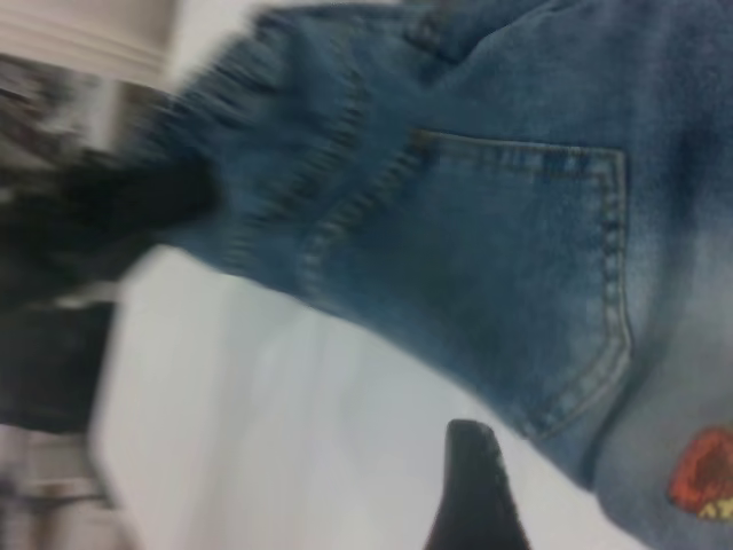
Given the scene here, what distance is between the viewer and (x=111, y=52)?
32.28 inches

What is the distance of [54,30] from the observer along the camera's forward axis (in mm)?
780

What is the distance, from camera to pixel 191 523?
22.59 inches

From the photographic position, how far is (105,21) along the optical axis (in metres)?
0.797

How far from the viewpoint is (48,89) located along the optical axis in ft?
7.936

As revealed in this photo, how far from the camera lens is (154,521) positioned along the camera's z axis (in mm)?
661

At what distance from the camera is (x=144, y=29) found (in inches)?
32.24

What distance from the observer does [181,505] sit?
1.964 ft
